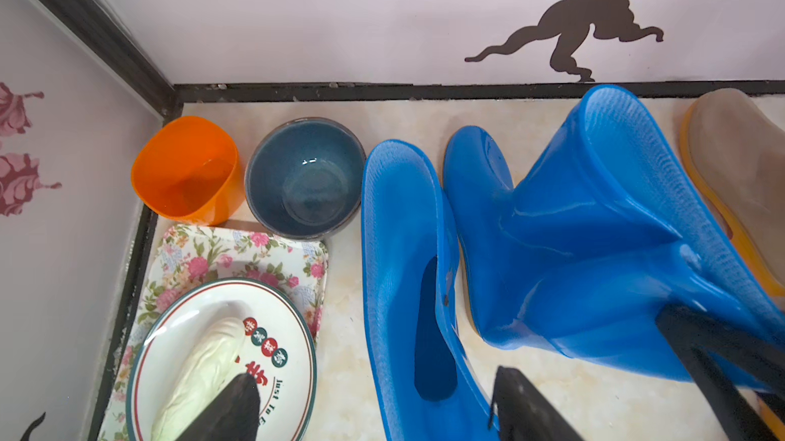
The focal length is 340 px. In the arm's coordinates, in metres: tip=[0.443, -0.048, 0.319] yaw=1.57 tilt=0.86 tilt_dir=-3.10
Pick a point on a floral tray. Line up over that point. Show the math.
Floral tray: pixel (224, 248)
Where the gripper would land: (384, 361)
Gap right in the picture ≈ -0.194 m
Gap up in the picture ≈ 0.119 m
Picture right, in the arm's axes = (cos(yaw), sin(yaw)) = (cos(1.57), sin(1.57)) = (0.001, 1.000)
Picture up, in the arm's axes = (-sin(yaw), cos(yaw)) = (-1.000, 0.001)
Move = gap right × picture right + gap up × picture up = -0.194 × (0.001, 1.000) + 0.119 × (-1.000, 0.001) = (-0.119, -0.194) m
Goal = tip + move = (0.443, -0.048) + (-0.119, -0.194) = (0.324, -0.242) m
Length of the move = √((-0.119)² + (-0.194)²) = 0.228 m
Lined up before moving (within 0.02 m)? 0.228 ≥ 0.02, so no
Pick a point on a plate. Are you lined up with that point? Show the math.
Plate: pixel (297, 384)
Where the gripper would land: (384, 361)
Gap right in the picture ≈ -0.093 m
Gap up in the picture ≈ -0.022 m
Picture right, in the arm's axes = (cos(yaw), sin(yaw)) = (cos(1.57), sin(1.57)) = (0.001, 1.000)
Picture up, in the arm's axes = (-sin(yaw), cos(yaw)) = (-1.000, 0.001)
Move = gap right × picture right + gap up × picture up = -0.093 × (0.001, 1.000) + (-0.022) × (-1.000, 0.001) = (0.022, -0.093) m
Goal = tip + move = (0.443, -0.048) + (0.022, -0.093) = (0.465, -0.141) m
Length of the move = √(0.022² + (-0.093)²) = 0.096 m
Lined up (within 0.02 m)? 0.096 ≥ 0.02, so no
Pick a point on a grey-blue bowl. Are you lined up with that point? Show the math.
Grey-blue bowl: pixel (305, 177)
Where the gripper would land: (384, 361)
Gap right in the picture ≈ -0.096 m
Gap up in the picture ≈ 0.200 m
Picture right, in the arm's axes = (cos(yaw), sin(yaw)) = (cos(1.57), sin(1.57)) = (0.001, 1.000)
Picture up, in the arm's axes = (-sin(yaw), cos(yaw)) = (-1.000, 0.001)
Move = gap right × picture right + gap up × picture up = -0.096 × (0.001, 1.000) + 0.200 × (-1.000, 0.001) = (-0.200, -0.096) m
Goal = tip + move = (0.443, -0.048) + (-0.200, -0.096) = (0.243, -0.144) m
Length of the move = √((-0.200)² + (-0.096)²) = 0.222 m
Lined up (within 0.02 m)? 0.222 ≥ 0.02, so no
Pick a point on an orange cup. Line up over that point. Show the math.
Orange cup: pixel (187, 170)
Where the gripper would land: (384, 361)
Gap right in the picture ≈ -0.245 m
Gap up in the picture ≈ 0.208 m
Picture right, in the arm's axes = (cos(yaw), sin(yaw)) = (cos(1.57), sin(1.57)) = (0.001, 1.000)
Picture up, in the arm's axes = (-sin(yaw), cos(yaw)) = (-1.000, 0.001)
Move = gap right × picture right + gap up × picture up = -0.245 × (0.001, 1.000) + 0.208 × (-1.000, 0.001) = (-0.208, -0.245) m
Goal = tip + move = (0.443, -0.048) + (-0.208, -0.245) = (0.235, -0.293) m
Length of the move = √((-0.208)² + (-0.245)²) = 0.321 m
Lined up before moving (within 0.02 m)? 0.321 ≥ 0.02, so no
